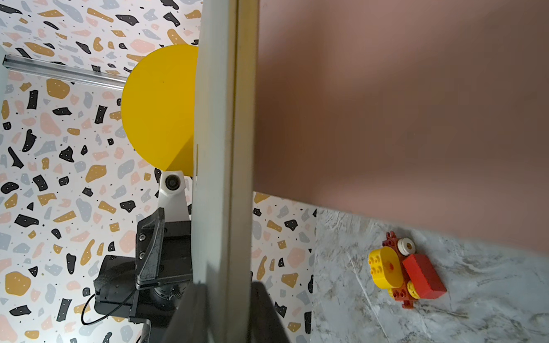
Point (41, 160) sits 679 mm from the camera.
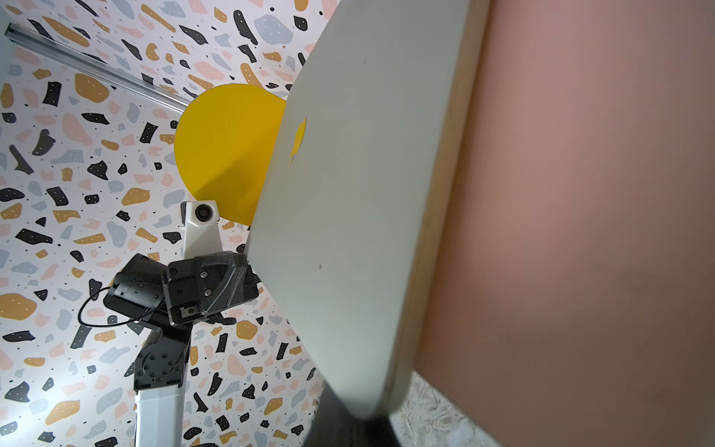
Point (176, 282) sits 289 mm from the camera.
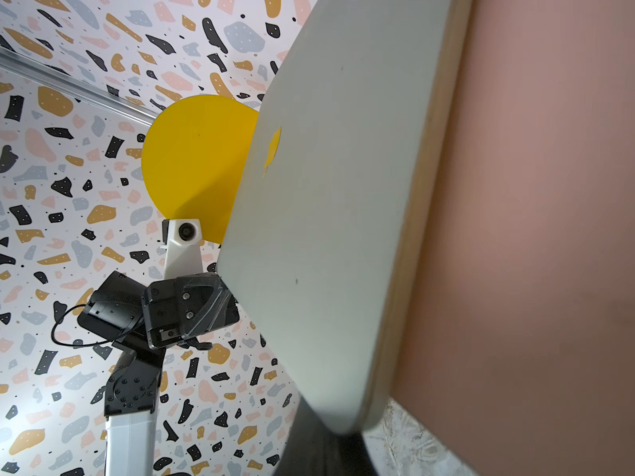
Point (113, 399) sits 347 mm from the camera.
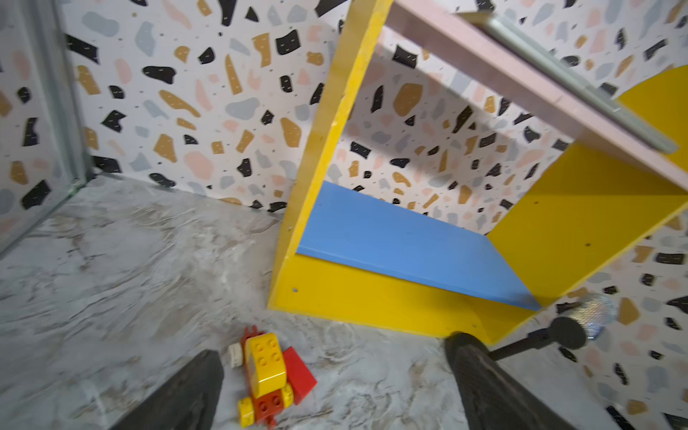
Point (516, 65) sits 206 mm from the camera.
